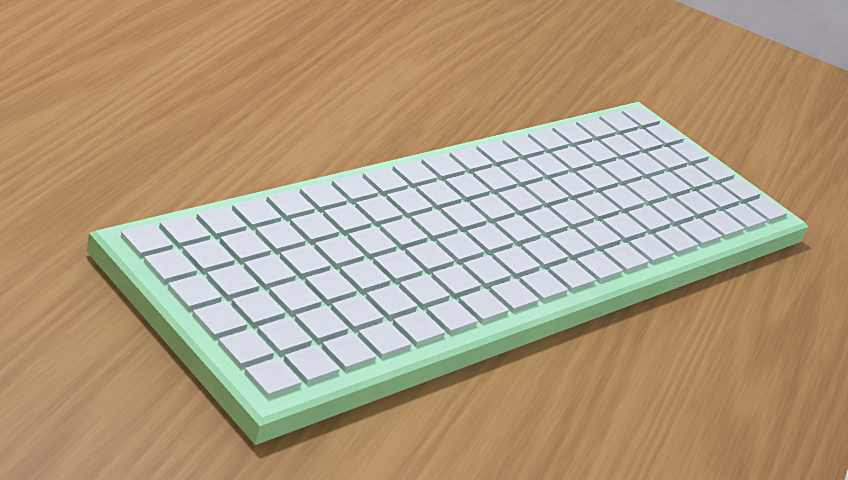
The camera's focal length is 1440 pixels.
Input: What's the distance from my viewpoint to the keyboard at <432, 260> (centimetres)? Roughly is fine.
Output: 65 cm
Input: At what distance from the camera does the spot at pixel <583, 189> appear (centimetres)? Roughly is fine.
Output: 73 cm
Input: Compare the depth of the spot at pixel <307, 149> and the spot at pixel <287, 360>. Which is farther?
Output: the spot at pixel <307, 149>
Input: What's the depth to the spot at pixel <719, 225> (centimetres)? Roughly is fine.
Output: 74 cm
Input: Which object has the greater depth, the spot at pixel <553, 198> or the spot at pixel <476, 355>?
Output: the spot at pixel <553, 198>
